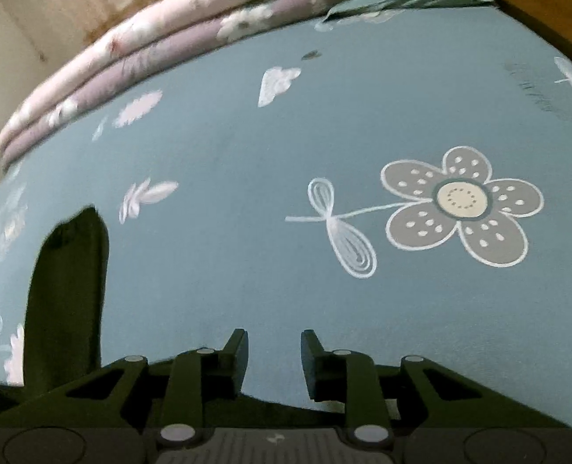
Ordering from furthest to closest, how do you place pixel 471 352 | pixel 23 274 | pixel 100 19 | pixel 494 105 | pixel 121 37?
pixel 100 19 → pixel 121 37 → pixel 23 274 → pixel 494 105 → pixel 471 352

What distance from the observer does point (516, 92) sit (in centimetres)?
32.6

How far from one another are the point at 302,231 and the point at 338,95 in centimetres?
24.1

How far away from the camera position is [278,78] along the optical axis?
1.781 feet

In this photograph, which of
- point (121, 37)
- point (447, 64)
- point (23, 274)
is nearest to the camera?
point (447, 64)

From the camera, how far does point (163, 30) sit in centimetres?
75.2

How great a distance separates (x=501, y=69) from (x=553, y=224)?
286 mm

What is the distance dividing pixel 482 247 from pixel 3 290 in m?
0.86

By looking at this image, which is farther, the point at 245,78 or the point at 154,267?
the point at 245,78

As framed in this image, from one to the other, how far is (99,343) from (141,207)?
211mm

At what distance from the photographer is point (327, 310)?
0.26 metres

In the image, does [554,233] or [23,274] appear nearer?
[554,233]

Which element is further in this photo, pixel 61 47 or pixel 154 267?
pixel 61 47

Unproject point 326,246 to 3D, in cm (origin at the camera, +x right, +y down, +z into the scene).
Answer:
(3.7, 1.3, 29.7)

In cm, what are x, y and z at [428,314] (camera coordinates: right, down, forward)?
(10.9, 6.0, 22.6)

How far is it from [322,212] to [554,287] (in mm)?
229

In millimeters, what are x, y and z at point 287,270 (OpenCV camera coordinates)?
(2, 35, 296)

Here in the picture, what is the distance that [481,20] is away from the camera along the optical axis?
18.54 inches

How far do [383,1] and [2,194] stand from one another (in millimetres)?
1617

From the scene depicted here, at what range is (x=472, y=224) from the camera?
0.25 m

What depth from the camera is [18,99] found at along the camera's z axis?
1873 mm

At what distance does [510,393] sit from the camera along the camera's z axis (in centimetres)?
16.5

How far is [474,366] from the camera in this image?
189 mm
